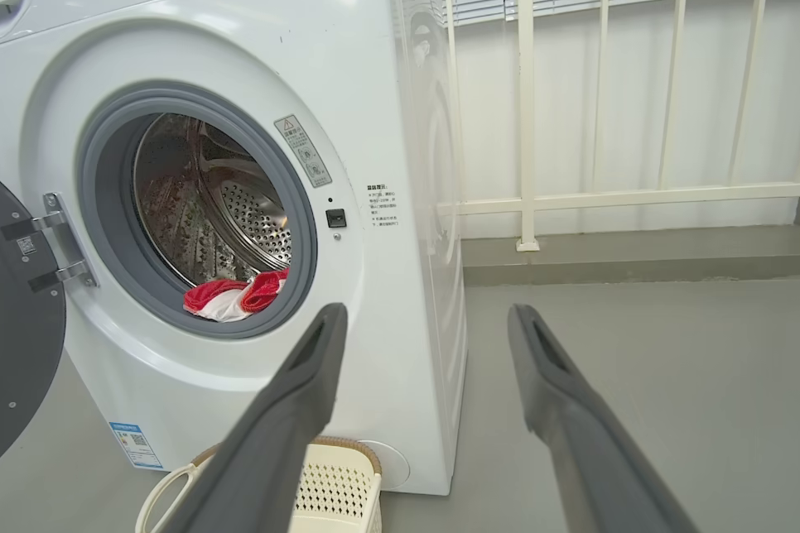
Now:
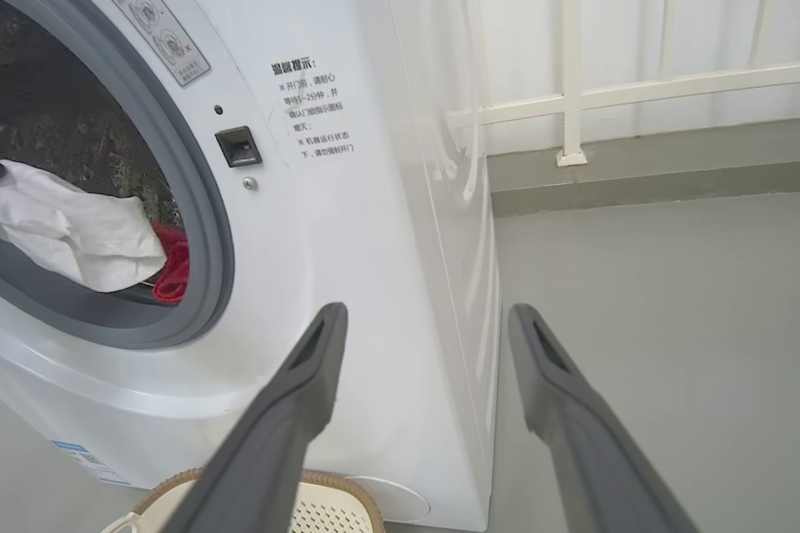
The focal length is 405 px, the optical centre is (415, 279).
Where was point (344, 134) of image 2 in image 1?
[394, 217]
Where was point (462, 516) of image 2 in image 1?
[432, 479]
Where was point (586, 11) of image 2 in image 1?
[541, 140]
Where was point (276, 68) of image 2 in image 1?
[369, 187]
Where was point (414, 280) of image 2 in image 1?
[418, 293]
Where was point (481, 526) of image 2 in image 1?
[445, 491]
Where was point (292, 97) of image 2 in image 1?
[373, 199]
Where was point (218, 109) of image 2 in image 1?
[330, 199]
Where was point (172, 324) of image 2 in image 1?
[256, 320]
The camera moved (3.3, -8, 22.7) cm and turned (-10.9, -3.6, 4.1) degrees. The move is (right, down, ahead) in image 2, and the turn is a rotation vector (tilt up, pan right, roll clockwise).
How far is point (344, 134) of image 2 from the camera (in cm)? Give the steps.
Same point in image 1: (394, 217)
Lens distortion: small
Corrected for the turn = (394, 217) rotated by (10.9, 3.6, -4.1) degrees = (412, 136)
Shift in x = 412 - 344 = 68 px
Pixels from centre = 412 - 415 = -3 px
Depth = (focal length · move right - pixels from centre · move ahead) / shift = (405 · 3.3 - (-3) · 22.7) / 68 = (1336.5 - (-68.1)) / 68 = 1404.6 / 68 = 20.7 cm
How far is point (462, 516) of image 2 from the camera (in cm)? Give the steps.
Same point in image 1: (432, 479)
Lens distortion: small
Corrected for the turn = (432, 479) rotated by (10.9, 3.6, -4.1) degrees = (466, 389)
Shift in y = 389 - 516 = -127 px
Pixels from centre = 389 - 279 = 110 px
Depth = (focal length · move down - pixels from centre · move ahead) / shift = (405 · (-8) - 110 · 22.7) / (-127) = (-3240 - 2497) / (-127) = -5737 / (-127) = 45.2 cm
